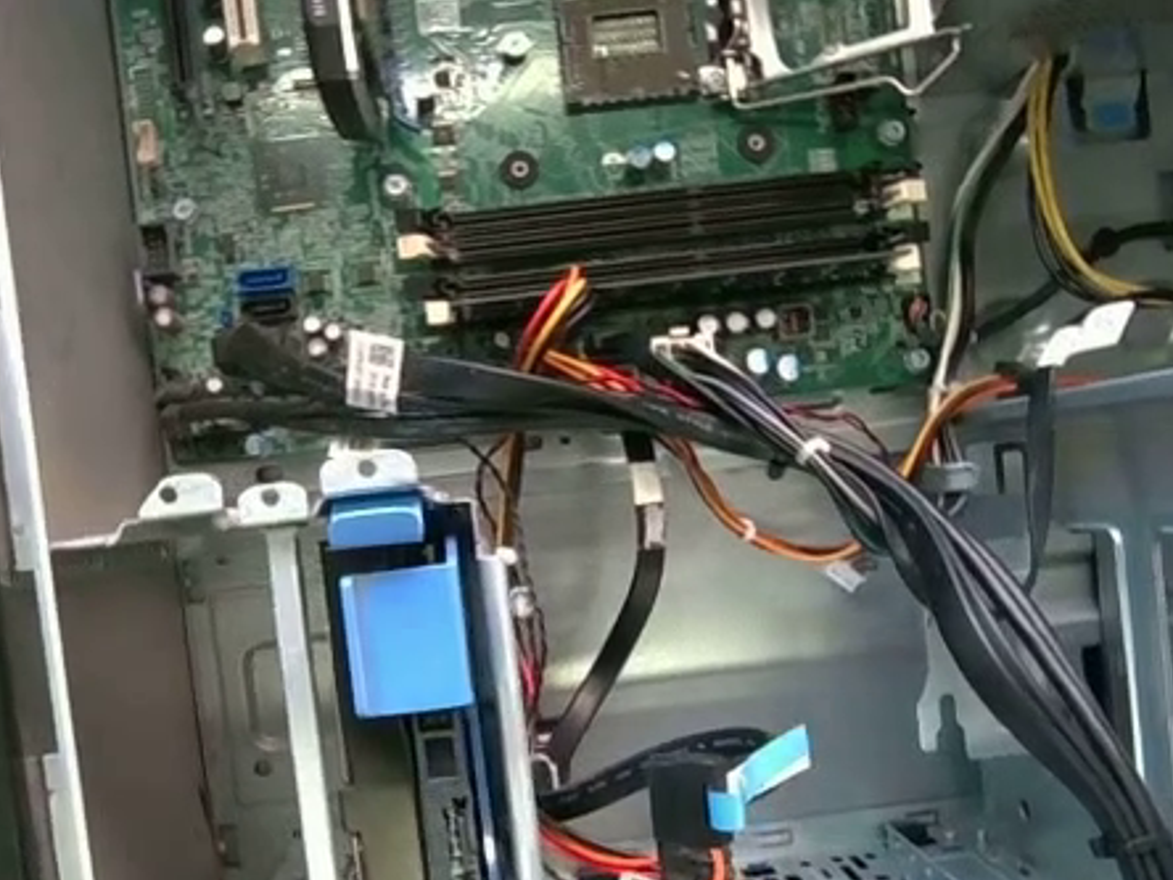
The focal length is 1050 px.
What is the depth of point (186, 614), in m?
0.342
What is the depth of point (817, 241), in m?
0.322
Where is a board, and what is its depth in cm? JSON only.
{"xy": [247, 178], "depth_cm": 32.5}
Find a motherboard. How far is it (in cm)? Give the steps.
Position in the image: (410, 101)
Edges: (132, 178), (904, 98)
Apparent size = √((904 - 132)² + (178 - 98)²) = 776 px
Actual size ≈ 24.3 cm
Distance from the camera = focal length × actual size / apparent size = 1050 × 24.3 / 776 = 32.9 cm
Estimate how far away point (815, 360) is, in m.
0.330
